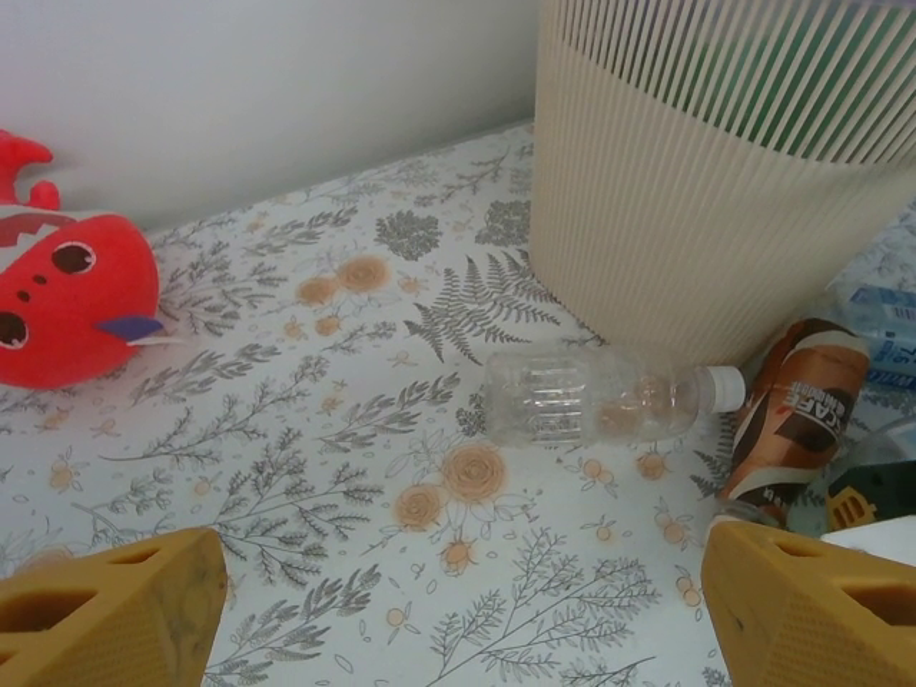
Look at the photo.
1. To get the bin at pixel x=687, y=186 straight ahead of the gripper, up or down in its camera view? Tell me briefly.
The gripper should go up.
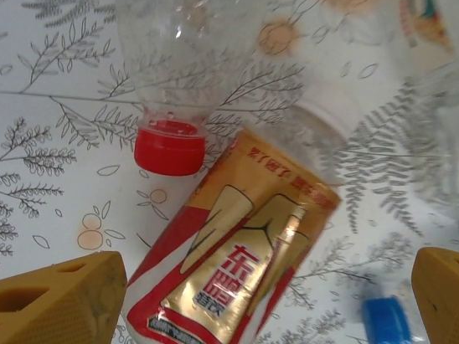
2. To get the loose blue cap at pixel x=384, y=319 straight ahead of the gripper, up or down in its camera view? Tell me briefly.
The gripper should go down.
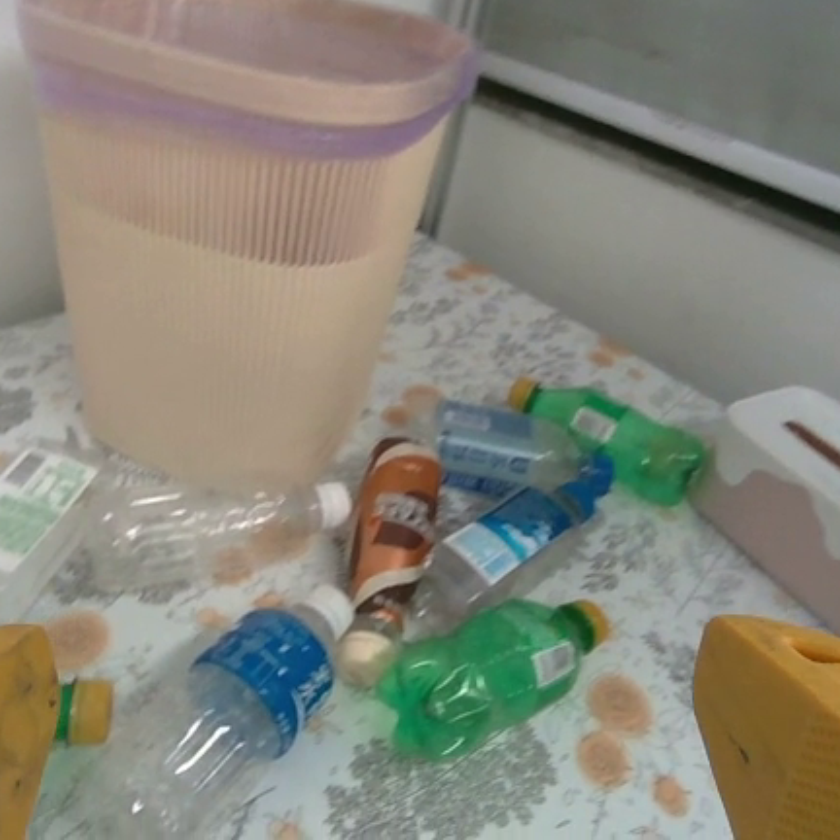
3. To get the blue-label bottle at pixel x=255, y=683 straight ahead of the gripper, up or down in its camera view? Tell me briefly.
The gripper should go down.
